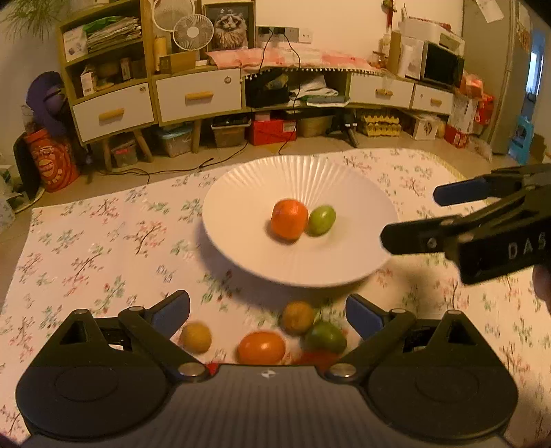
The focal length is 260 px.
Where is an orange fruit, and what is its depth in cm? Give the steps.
Pixel: (289, 215)
Edge pixels: (282, 238), (295, 200)
Span in pixels = √((295 − 282)² + (238 − 200)²) = 40 px
Real span ≈ 4.1 cm
Distance from the camera = focal length × real span ÷ span in pixels = 260 × 4.1 ÷ 40 = 26.6 cm
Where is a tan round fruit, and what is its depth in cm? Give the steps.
Pixel: (297, 318)
Edge pixels: (282, 314), (313, 321)
Span in pixels = √((313 − 282)² + (321 − 314)²) = 32 px
Real span ≈ 2.6 cm
Distance from the camera = focal length × real span ÷ span in pixels = 260 × 2.6 ÷ 32 = 21.1 cm
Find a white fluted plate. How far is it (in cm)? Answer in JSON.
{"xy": [240, 203], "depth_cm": 29.2}
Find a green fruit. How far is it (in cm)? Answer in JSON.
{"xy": [324, 336], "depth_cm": 18.3}
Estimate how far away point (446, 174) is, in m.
0.403
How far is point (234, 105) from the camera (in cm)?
102.4
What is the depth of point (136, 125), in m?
0.933
